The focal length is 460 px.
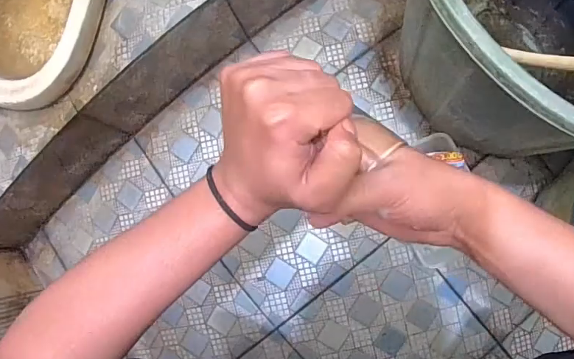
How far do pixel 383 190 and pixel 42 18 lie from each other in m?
0.662

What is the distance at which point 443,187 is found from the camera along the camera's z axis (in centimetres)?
27.9

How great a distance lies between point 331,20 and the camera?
710 millimetres

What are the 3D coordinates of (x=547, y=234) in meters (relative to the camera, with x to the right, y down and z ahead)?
(0.169, 0.038, 0.260)

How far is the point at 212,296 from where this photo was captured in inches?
27.55

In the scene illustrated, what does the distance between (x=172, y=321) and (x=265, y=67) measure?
1.851ft

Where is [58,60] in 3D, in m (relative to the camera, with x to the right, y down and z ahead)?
(-0.308, -0.151, 0.530)

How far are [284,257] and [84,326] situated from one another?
44.5cm

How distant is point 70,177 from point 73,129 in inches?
5.22

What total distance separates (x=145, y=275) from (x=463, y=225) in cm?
21.2

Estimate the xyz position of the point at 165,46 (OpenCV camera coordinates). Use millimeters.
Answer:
(-171, -179, 588)

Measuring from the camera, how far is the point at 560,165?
0.640 metres

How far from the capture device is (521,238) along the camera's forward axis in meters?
0.267

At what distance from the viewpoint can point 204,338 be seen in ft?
2.284

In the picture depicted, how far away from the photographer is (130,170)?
0.733 meters

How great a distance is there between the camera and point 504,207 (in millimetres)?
276

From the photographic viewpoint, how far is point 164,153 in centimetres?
72.7
